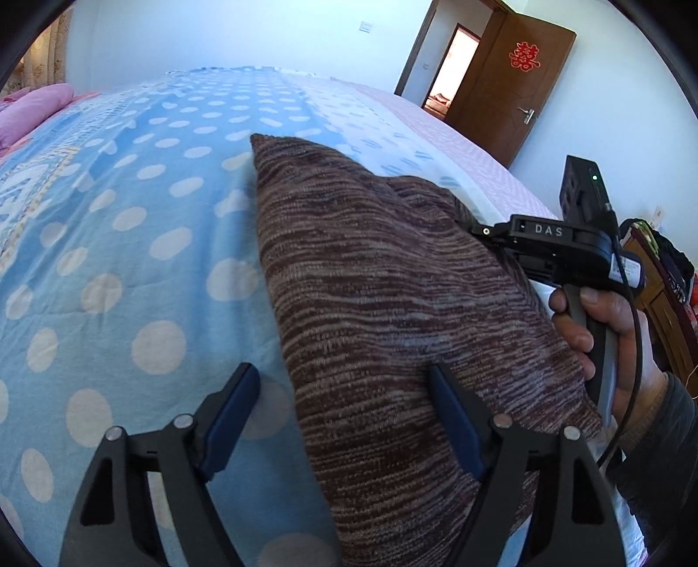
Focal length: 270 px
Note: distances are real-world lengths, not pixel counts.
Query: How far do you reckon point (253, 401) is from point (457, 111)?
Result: About 2.980 m apart.
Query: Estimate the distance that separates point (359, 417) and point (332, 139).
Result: 0.317 m or so.
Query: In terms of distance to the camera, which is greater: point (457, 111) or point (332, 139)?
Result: That's point (457, 111).
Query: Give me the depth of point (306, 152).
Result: Estimated at 0.161 m.
